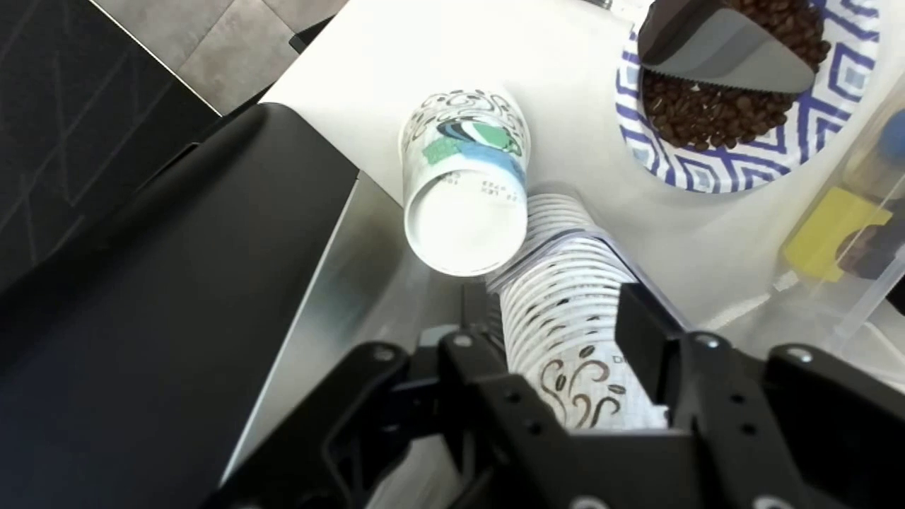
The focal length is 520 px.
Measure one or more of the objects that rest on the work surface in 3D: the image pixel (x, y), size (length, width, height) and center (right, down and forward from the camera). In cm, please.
- white paper cup: [464, 153], [8.2, 7.3, 11.2], [0.4, -5.5, 31.6] cm

